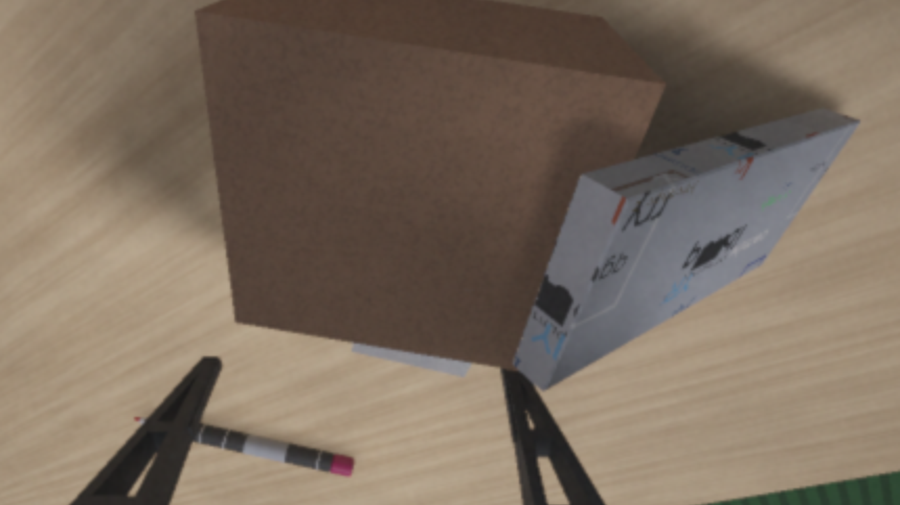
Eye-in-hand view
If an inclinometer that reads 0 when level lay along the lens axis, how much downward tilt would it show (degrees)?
Around 56 degrees.
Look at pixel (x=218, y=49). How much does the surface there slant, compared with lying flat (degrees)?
Around 0 degrees.
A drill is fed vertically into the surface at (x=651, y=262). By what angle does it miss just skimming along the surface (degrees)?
Around 48 degrees.
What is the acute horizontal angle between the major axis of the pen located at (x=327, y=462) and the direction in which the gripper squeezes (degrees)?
Around 12 degrees.
